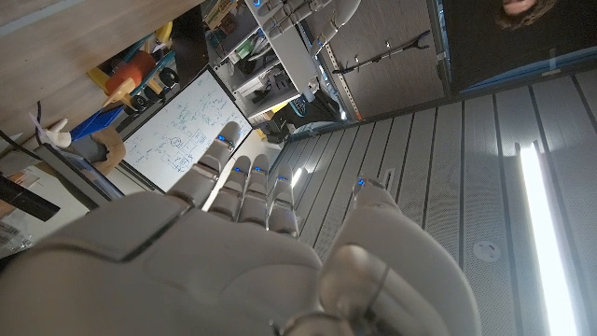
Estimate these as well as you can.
point (415,26) camera distance ... 4.8 ft
camera range to point (437,74) ... 5.4 ft
point (230,113) depth ... 6.9 ft
point (325,70) z-depth ... 6.4 ft
point (345,184) vs point (398,13) nearer camera ... Point (398,13)
point (312,223) camera depth ... 6.0 ft
